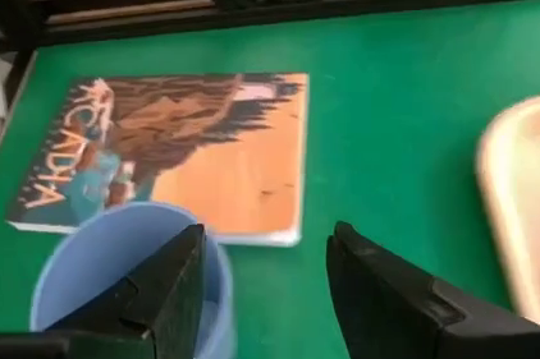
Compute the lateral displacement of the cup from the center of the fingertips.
60 millimeters left
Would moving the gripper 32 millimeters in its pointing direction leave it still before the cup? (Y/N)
Y
